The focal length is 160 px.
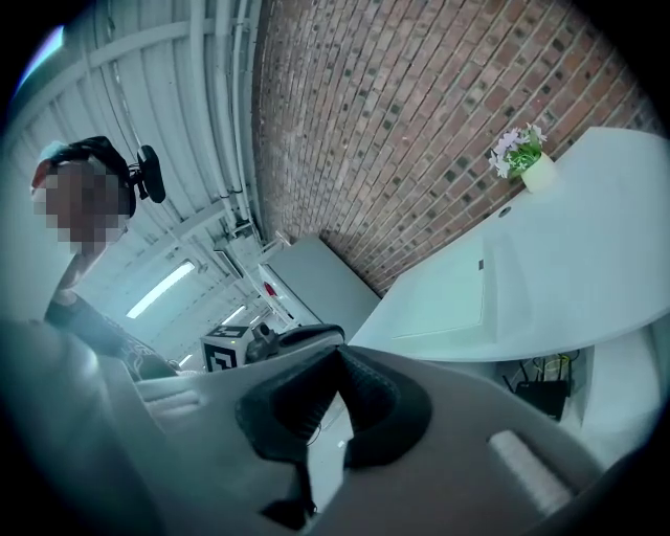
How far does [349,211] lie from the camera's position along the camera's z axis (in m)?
1.030

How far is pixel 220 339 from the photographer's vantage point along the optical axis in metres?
0.153

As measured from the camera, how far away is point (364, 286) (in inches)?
51.03

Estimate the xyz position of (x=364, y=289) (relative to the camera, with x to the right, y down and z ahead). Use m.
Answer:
(0.257, 0.184, 1.282)

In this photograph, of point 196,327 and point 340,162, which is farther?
point 196,327

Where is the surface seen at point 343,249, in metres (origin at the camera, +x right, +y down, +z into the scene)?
(0.087, -0.149, 1.332)

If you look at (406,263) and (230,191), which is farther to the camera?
(230,191)

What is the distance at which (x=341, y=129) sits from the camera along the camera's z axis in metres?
0.676

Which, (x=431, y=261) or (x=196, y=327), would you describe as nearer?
(x=431, y=261)

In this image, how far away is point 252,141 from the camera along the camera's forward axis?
120.1 centimetres

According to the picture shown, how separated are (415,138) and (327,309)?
1106 millimetres

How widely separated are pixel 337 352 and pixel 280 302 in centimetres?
144.0

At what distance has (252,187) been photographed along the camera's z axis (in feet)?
5.900

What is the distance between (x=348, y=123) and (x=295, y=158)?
532mm

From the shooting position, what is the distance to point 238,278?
3.065m

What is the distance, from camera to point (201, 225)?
160.3cm

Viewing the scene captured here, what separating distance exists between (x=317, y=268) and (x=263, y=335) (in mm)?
1028
